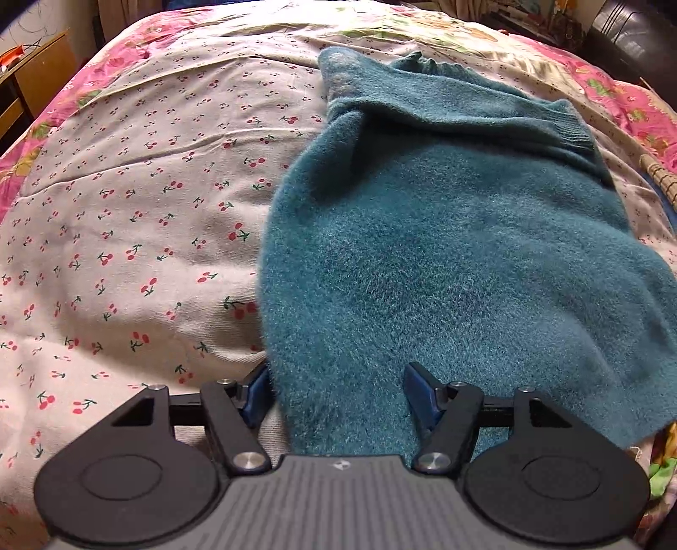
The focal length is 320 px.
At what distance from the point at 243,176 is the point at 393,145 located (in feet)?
0.452

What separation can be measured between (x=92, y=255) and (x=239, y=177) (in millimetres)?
144

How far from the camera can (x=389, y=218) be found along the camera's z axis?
218mm

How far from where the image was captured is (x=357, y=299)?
168 millimetres

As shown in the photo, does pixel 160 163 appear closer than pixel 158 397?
No

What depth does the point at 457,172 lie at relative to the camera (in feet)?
0.845

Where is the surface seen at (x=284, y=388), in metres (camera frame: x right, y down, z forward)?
(-0.021, 0.035, 0.113)

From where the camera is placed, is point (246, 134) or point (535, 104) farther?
point (535, 104)

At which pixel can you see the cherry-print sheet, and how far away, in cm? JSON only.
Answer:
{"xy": [127, 212], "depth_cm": 22.7}

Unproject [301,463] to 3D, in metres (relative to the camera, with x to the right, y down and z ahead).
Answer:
(-0.009, 0.036, 0.060)

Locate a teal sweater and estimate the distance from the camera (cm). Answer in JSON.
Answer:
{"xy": [444, 254], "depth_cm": 20.7}

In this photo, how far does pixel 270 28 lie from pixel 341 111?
1.423 ft

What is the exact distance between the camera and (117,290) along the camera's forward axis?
18.3 centimetres

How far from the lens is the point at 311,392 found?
0.378ft

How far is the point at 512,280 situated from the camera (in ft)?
0.654

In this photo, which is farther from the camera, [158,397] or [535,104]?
[535,104]

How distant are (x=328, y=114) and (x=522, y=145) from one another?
0.220 metres

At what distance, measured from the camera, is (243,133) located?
26.1cm

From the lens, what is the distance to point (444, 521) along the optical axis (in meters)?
0.043
